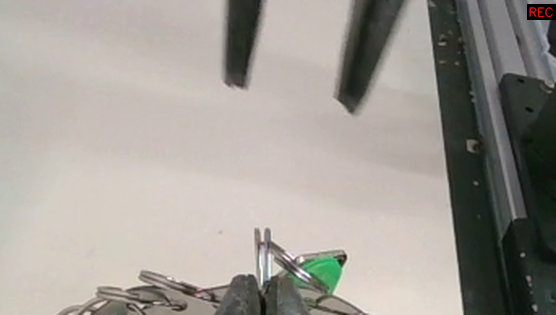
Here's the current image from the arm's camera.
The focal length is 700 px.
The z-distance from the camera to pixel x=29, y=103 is 44.5 cm.
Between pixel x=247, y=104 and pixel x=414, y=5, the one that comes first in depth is pixel x=247, y=104.
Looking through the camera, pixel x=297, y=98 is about 50.3 cm away.
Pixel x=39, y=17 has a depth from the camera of 52.5 cm.
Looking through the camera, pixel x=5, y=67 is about 47.1 cm away.
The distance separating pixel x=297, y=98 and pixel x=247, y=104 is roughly 4.0 cm.
